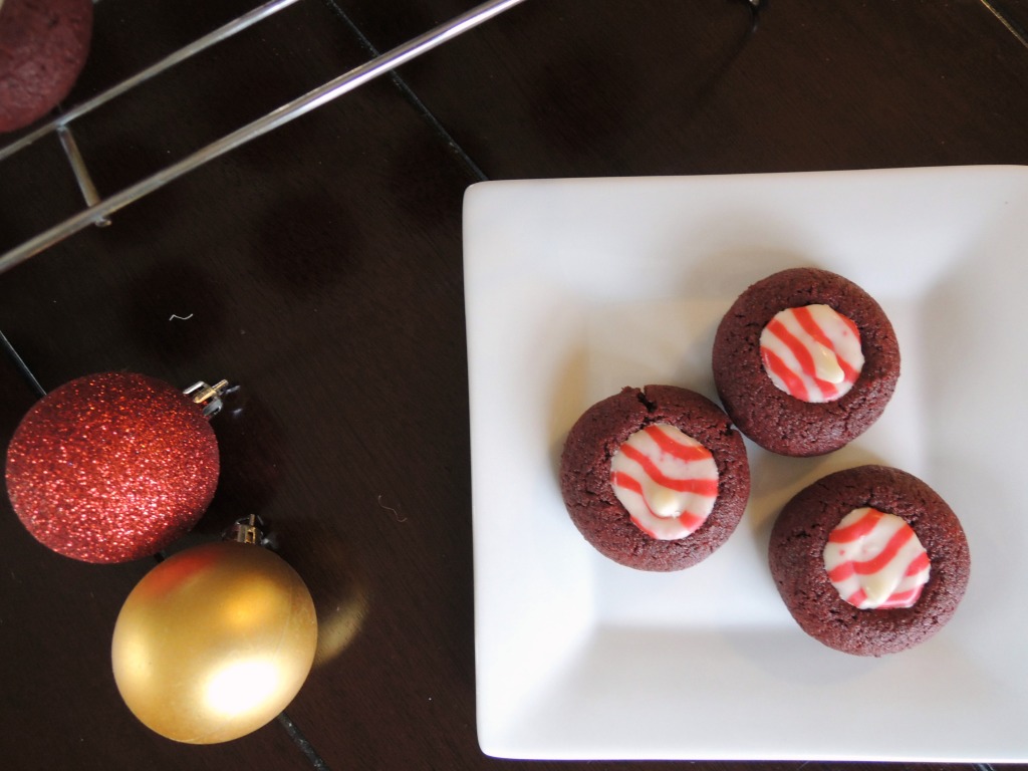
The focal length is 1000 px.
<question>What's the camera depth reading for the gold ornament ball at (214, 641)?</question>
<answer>about 0.212 metres</answer>
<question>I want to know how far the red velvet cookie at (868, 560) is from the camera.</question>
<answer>about 0.229 metres</answer>
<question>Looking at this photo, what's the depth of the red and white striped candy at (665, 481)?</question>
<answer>about 0.229 metres</answer>
